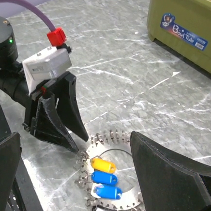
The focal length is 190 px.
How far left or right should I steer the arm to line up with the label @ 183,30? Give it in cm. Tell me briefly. Around 23.0 centimeters right.
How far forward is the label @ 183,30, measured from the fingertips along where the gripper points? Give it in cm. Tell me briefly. Approximately 32.9 centimeters.
